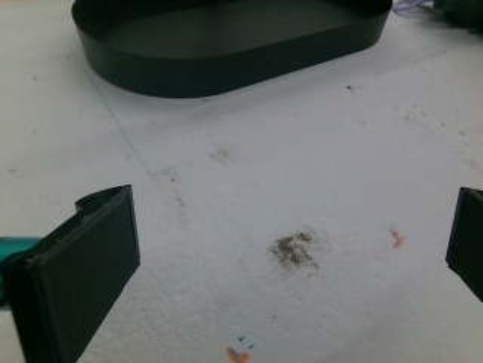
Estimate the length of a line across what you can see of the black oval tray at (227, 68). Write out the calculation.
True size ≈ 23.3 cm
Edges: (83, 49), (364, 49)
Size in the image = 364 - 83 = 281 px
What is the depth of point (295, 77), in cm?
25.8
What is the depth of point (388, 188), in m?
0.191
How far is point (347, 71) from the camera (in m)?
0.275
